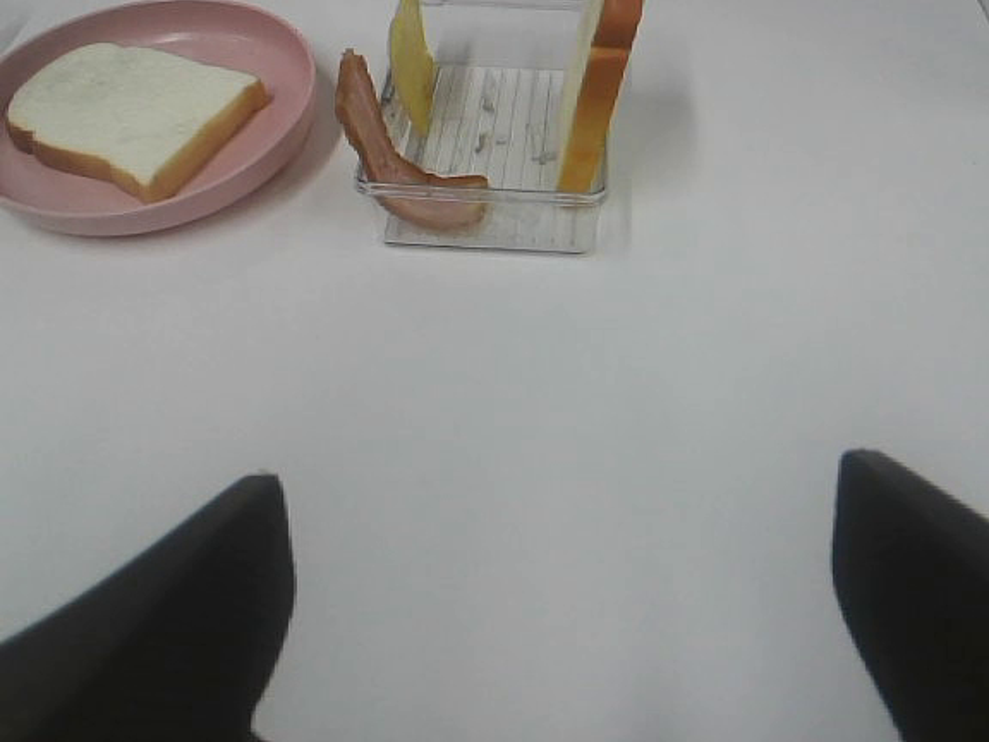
### What vertical correction in the tool frame aligns the tool tip with the yellow cheese slice at (409, 59)?
Up 22 millimetres.

### How big is the sideways gap from the hand to the yellow cheese slice at (409, 59), and which way?
Left 76 millimetres.

### how much further does the gripper need to advance to be level with the yellow cheese slice at (409, 59)
~441 millimetres.

